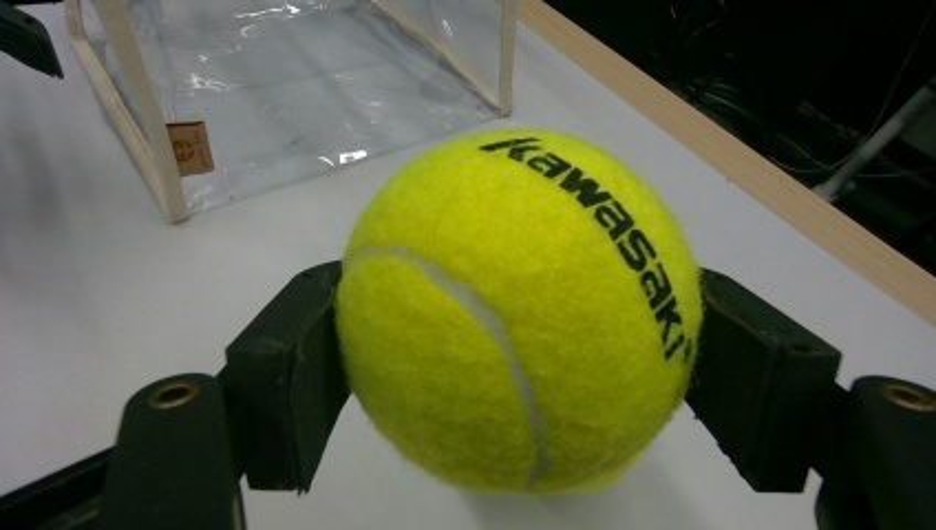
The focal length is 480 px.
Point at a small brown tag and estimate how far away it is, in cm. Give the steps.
Position in the image: (190, 149)
Edges: (172, 151), (208, 143)
Size in the image = √((208 - 172)² + (151 - 143)²) = 37 px
Physical size ≈ 1.8 cm
Distance from the camera = focal length × physical size / size in the image = 480 × 1.8 / 37 = 23.4 cm
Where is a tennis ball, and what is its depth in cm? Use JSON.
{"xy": [519, 310], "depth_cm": 6.5}
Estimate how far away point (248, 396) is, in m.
0.067
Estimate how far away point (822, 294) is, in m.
0.313
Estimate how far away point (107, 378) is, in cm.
21.1
